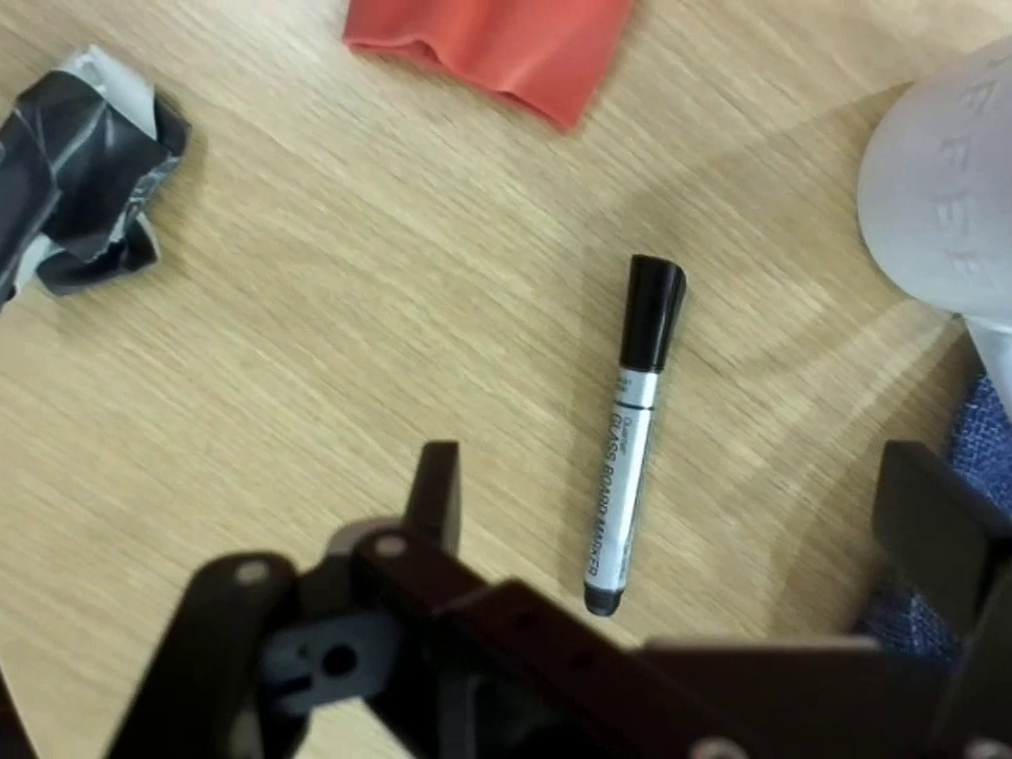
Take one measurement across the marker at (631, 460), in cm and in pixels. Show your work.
Real size ≈ 13.5 cm
Opposite edges: (609, 615), (661, 258)
Apparent size = √((661 − 609)² + (615 − 258)²) = 361 px
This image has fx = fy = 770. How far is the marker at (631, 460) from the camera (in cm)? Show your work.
Distance = focal length × real size ÷ apparent size = 770 × 13.5 ÷ 361 = 28.8 cm
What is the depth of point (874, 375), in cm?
28.4
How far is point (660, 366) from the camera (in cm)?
27.3
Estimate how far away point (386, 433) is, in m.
0.291
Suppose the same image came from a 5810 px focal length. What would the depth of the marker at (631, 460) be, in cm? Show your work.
Distance = focal length × real size ÷ apparent size = 5810 × 13.5 ÷ 361 = 217.3 cm
